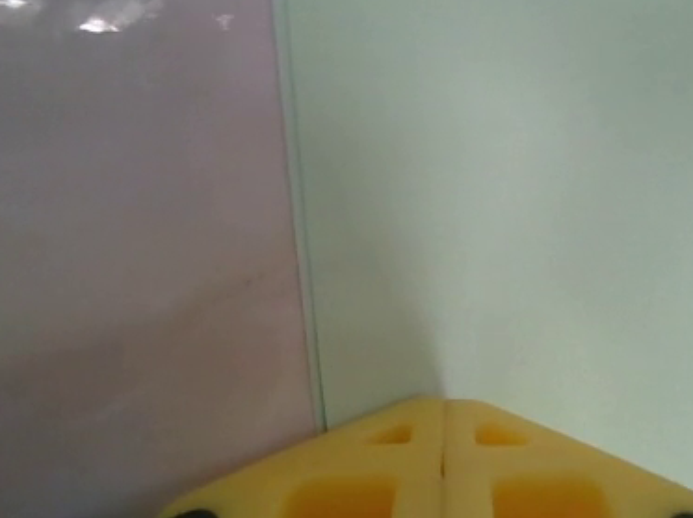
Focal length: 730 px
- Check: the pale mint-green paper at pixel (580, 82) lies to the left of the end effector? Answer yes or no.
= no
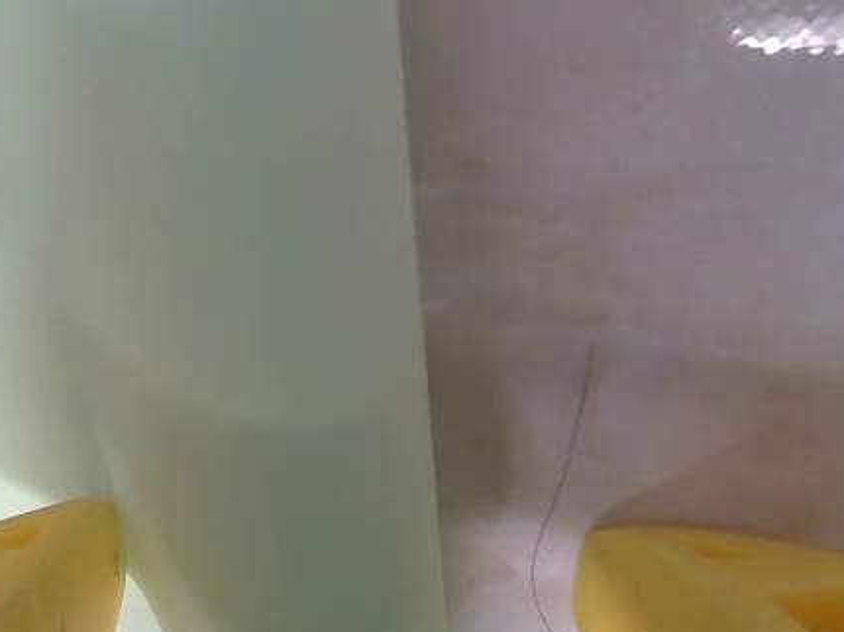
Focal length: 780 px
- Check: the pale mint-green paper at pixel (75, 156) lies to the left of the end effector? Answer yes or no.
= yes
